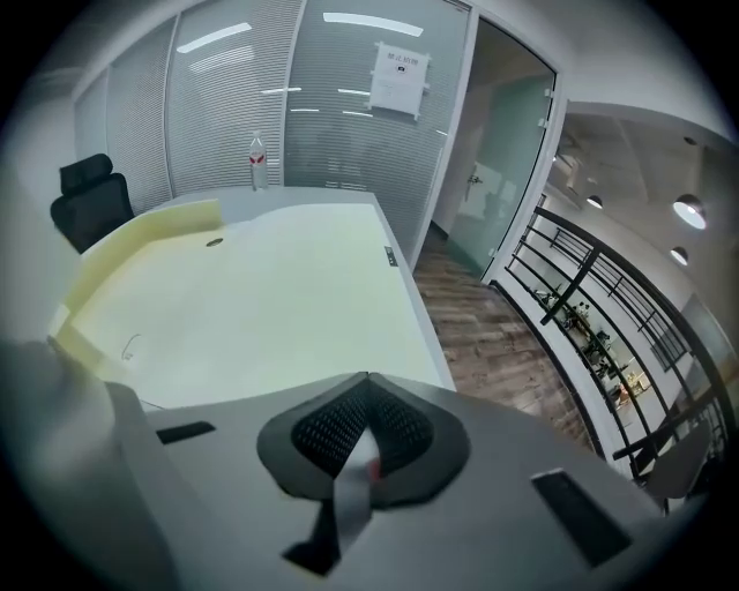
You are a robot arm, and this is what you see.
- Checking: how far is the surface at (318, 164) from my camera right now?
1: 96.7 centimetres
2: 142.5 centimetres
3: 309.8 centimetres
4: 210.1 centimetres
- 1
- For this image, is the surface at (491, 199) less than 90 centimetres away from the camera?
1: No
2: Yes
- 1
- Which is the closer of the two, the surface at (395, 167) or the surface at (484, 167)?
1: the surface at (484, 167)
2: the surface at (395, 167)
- 2
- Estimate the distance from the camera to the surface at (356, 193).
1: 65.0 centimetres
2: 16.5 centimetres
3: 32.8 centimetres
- 1
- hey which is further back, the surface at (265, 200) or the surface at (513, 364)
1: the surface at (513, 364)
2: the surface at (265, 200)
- 1
